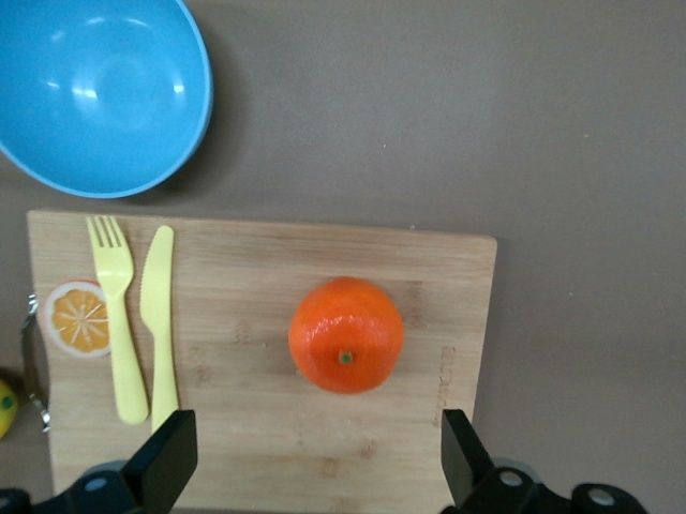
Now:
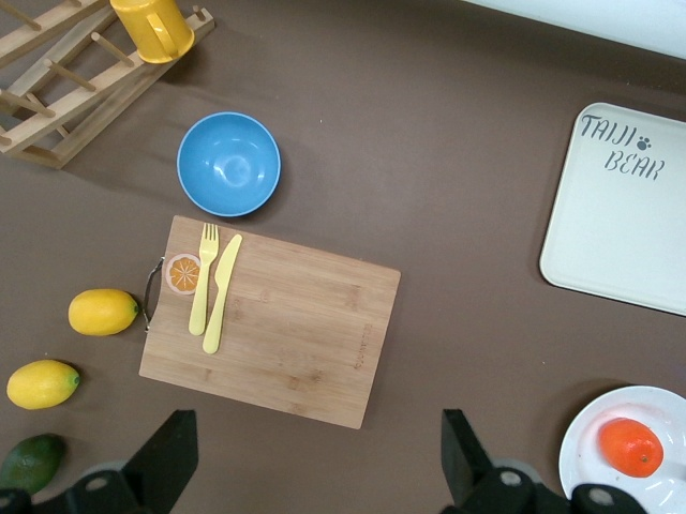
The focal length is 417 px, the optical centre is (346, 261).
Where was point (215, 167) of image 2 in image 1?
[78, 91]
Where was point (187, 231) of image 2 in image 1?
[62, 239]
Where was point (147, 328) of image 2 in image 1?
[46, 423]
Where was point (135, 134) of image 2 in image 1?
out of view
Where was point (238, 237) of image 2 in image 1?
[165, 230]
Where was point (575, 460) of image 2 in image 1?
out of view
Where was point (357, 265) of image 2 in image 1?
[410, 241]
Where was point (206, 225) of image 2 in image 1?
[94, 219]
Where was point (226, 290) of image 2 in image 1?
[170, 335]
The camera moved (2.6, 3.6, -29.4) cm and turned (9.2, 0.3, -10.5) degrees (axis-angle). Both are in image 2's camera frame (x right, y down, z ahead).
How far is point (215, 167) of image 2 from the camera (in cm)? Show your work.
Same point in image 1: (78, 91)
Lens distortion: small
Without the rotation = (78, 91) rotated by (-9.2, -0.3, 10.5) degrees = (118, 122)
Disparity in x = 118 − 215 = -97 px
Pixels from centre = 118 − 346 = -228 px
Depth = (focal length × move right − pixels from centre × move ahead) / disparity = (417 × 2.6 − (-228) × (-29.4)) / (-97) = (1084.2 − 6703.2) / (-97) = -5619 / (-97) = 57.9 cm
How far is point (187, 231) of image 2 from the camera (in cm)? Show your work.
Same point in image 1: (62, 239)
Lens distortion: small
Without the rotation = (62, 239) rotated by (-9.2, -0.3, 10.5) degrees = (63, 254)
Disparity in x = 63 − 187 = -124 px
Pixels from centre = 63 − 346 = -283 px
Depth = (focal length × move right − pixels from centre × move ahead) / disparity = (417 × 2.6 − (-283) × (-29.4)) / (-124) = (1084.2 − 8320.2) / (-124) = -7236 / (-124) = 58.4 cm
